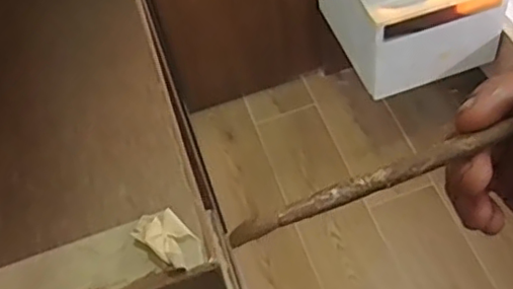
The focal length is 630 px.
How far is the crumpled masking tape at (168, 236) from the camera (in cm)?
20.3
